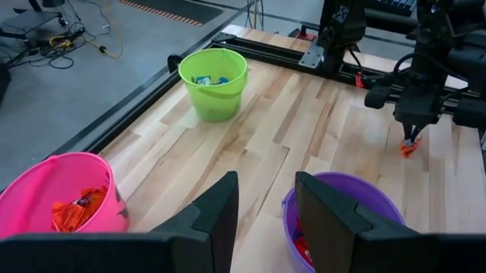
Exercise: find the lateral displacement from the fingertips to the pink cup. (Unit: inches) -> left by 11.1
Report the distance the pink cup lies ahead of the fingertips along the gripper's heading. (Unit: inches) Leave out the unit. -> 9.7
